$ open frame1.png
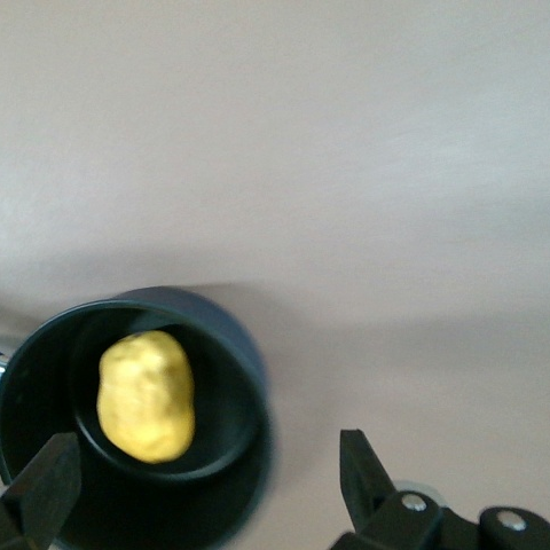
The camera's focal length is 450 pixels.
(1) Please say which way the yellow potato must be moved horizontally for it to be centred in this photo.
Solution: right
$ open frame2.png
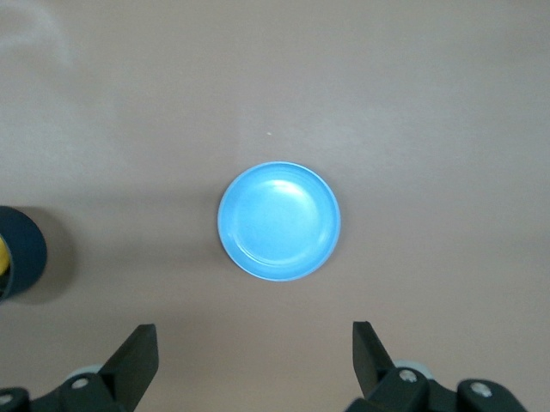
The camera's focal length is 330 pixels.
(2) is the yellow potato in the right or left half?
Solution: left
